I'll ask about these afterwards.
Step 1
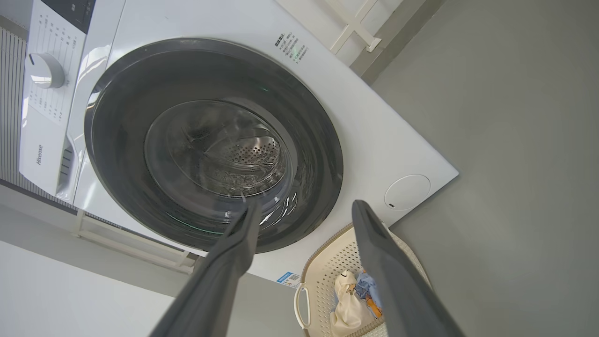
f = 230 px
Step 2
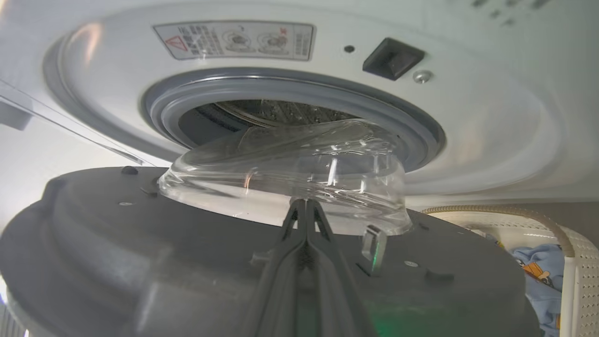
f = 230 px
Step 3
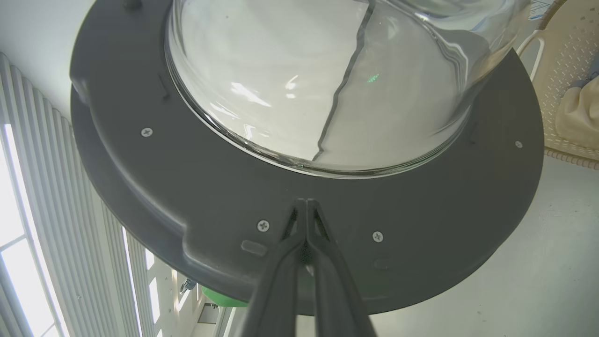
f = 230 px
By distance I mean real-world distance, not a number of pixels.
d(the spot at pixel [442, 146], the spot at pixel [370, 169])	6 cm.
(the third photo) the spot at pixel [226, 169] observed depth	14 cm.
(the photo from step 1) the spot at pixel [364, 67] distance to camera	103 cm.
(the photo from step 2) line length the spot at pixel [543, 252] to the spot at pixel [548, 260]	2 cm.
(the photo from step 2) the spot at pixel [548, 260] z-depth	34 cm.
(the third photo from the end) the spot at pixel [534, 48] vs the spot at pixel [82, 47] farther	The spot at pixel [534, 48].
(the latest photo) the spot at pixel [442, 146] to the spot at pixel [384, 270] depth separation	4 cm.
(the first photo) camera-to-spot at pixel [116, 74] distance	32 cm.
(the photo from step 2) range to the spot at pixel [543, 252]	36 cm.
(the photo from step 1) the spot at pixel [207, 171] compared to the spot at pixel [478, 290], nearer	The spot at pixel [478, 290].
